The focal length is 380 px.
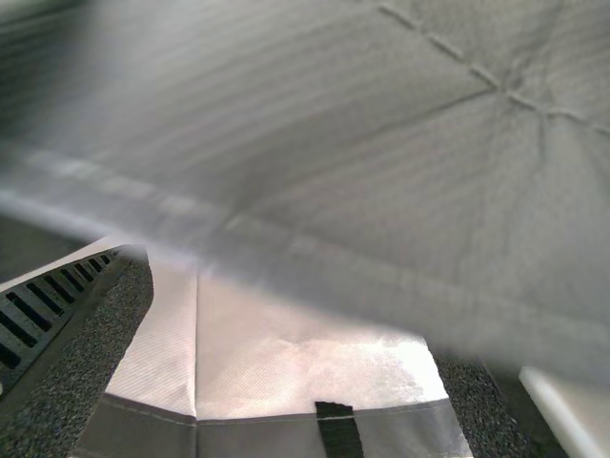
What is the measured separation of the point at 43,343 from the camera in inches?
2.78
